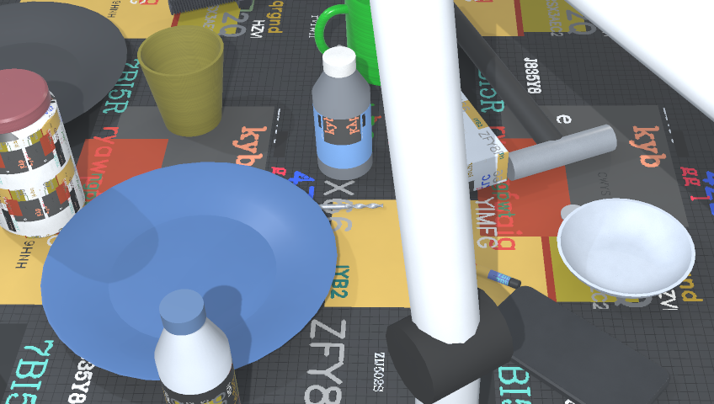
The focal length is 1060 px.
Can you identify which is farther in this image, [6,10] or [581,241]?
[6,10]

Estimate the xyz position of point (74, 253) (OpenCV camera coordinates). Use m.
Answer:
(-0.253, 0.046, 0.951)

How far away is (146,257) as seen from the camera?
960 mm

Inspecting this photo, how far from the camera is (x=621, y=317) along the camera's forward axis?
89.5 cm

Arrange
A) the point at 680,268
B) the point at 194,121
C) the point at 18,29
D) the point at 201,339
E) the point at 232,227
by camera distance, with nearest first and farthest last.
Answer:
1. the point at 201,339
2. the point at 680,268
3. the point at 232,227
4. the point at 194,121
5. the point at 18,29

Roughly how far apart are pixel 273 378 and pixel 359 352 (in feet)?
0.243

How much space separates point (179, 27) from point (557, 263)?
445mm

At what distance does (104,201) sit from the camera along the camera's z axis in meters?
0.992

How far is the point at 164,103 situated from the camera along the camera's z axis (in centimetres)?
105.2

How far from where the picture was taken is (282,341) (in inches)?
33.96

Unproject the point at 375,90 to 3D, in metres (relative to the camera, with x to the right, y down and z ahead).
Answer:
(0.020, -0.119, 1.128)

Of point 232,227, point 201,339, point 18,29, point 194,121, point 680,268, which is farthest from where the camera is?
point 18,29

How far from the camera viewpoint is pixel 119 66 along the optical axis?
44.82 inches

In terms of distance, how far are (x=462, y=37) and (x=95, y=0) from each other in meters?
0.448

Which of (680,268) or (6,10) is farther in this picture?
(6,10)

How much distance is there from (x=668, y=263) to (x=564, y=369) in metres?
0.154

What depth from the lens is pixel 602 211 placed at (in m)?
0.961

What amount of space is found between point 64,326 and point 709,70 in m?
0.679

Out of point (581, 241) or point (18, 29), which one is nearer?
point (581, 241)

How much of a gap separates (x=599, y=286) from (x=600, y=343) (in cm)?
5.0

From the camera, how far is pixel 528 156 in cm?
100.7

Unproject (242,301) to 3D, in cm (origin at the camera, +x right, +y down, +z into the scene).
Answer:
(-9.9, 8.6, 91.8)

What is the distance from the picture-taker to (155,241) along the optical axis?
974 millimetres
